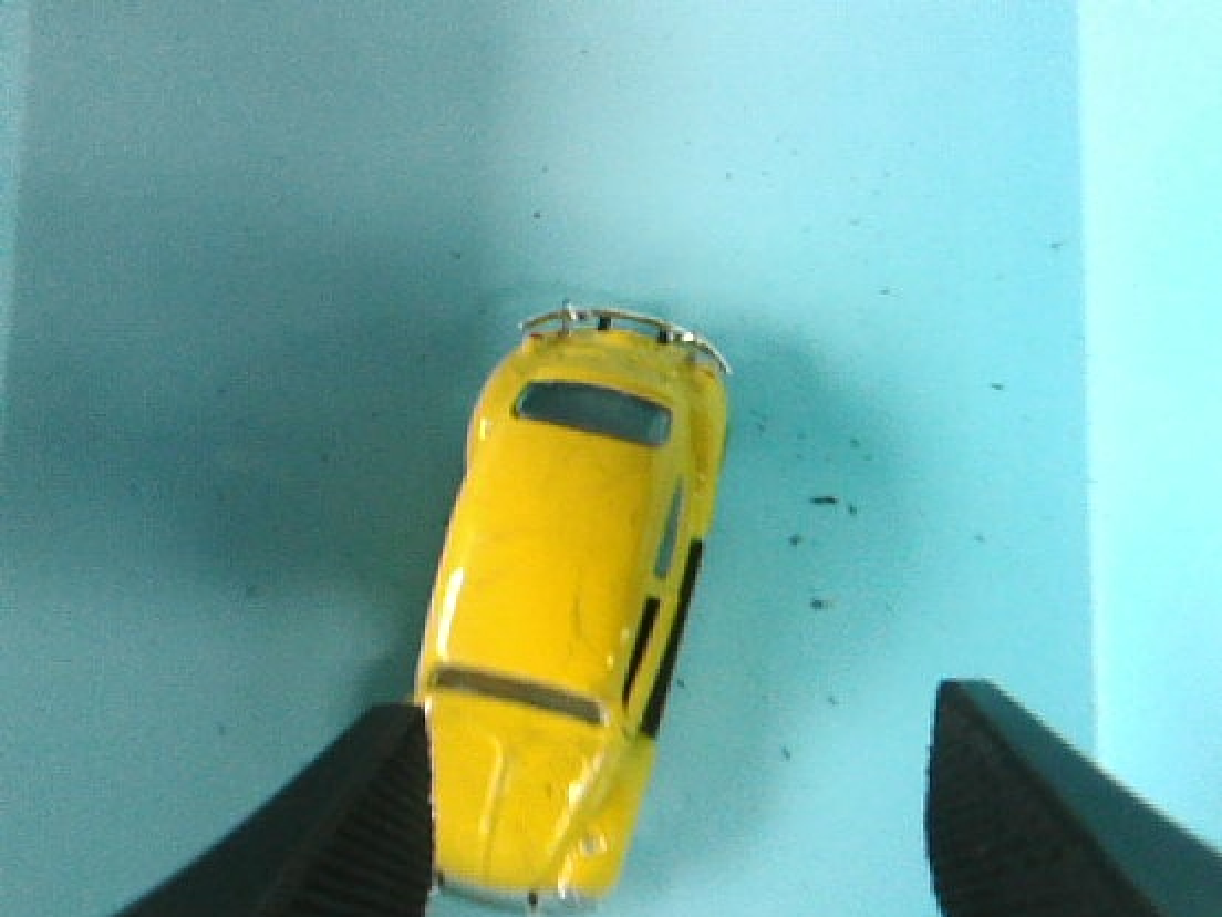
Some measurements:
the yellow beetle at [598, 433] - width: 45 mm
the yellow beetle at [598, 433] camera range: 186 mm
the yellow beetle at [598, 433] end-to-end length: 113 mm
